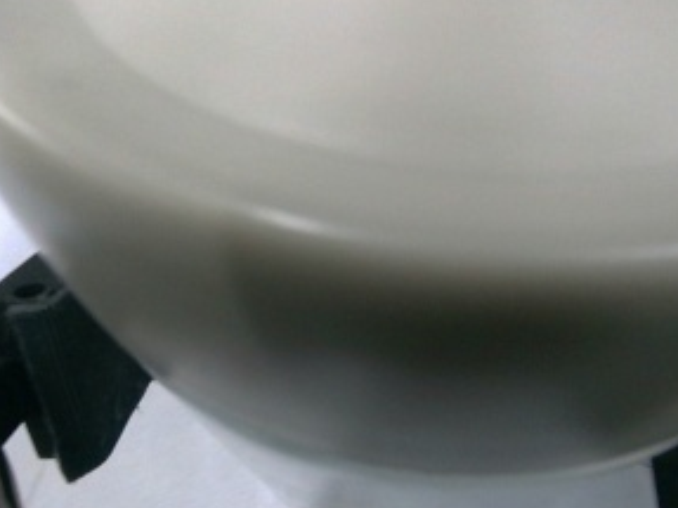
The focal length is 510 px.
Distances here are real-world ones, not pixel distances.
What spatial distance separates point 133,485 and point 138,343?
4.26 inches

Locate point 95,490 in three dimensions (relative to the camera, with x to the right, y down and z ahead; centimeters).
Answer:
(-7.7, 7.6, 16.7)

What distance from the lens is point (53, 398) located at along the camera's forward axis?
74mm

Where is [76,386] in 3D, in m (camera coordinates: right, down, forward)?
(-0.037, 0.019, 0.075)

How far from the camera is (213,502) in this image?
0.540 ft

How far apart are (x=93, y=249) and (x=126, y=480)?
11.5cm

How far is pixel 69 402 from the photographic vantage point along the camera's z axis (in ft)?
0.246

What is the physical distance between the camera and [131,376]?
0.086 meters

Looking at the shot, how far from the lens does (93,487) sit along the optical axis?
0.168m

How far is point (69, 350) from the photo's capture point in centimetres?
7.4

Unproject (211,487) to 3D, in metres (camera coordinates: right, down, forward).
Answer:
(-0.041, 0.076, 0.167)

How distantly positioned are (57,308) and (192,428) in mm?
118

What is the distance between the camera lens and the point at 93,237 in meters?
0.086

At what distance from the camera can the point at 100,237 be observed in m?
0.085

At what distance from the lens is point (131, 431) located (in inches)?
6.99

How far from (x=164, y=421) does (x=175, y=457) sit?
13 mm

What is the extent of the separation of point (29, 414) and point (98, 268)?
2.3 cm
